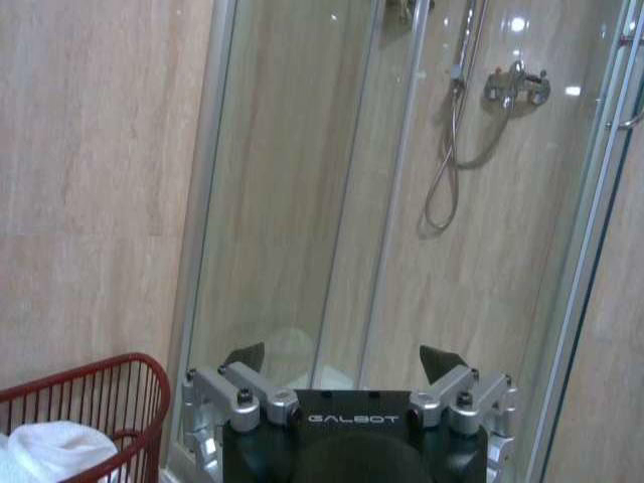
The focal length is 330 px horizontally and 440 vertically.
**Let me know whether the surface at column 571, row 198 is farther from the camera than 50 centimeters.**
yes

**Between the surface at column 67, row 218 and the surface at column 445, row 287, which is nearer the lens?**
the surface at column 67, row 218

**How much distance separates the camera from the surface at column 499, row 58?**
105.4 centimeters

